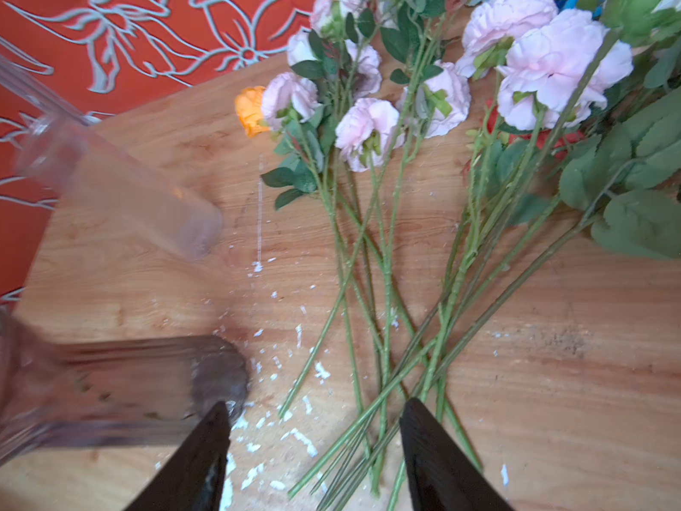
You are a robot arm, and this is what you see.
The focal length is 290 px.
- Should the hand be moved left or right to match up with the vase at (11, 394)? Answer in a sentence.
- The vase at (11, 394) is positioned to the gripper's left.
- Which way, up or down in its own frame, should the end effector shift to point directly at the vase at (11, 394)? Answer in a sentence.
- To aim directly at the vase at (11, 394), the end effector must shift, in its own frame, down.
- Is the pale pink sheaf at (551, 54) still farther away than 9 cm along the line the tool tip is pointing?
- Yes
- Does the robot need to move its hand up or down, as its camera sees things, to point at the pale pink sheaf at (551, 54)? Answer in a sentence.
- Per the wrist feed, pointing the jaws at the pale pink sheaf at (551, 54) needs a move up.
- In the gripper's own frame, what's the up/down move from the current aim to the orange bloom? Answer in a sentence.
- Seen from the wrist camera, the orange bloom sits off the gripper axis vertically, at 7.9 cm up.
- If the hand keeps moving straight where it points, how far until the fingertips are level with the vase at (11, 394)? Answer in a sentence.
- The gripper's remaining advance to be level with the vase at (11, 394) is 3.9 cm.
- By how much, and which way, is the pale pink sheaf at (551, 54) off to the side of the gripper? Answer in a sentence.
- Measured sideways from the fingers, the position of the pale pink sheaf at (551, 54) is 16.6 cm to the right.
